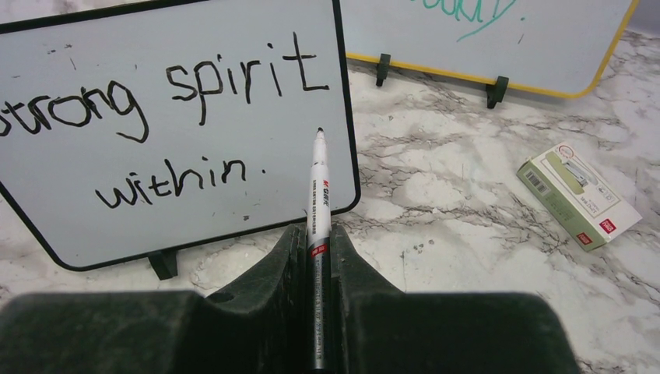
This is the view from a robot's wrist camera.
depth of the small carton:
13.9 in
the small carton aperture needed:
2.5 in
the marker/the whiteboard farther from lens:
the whiteboard
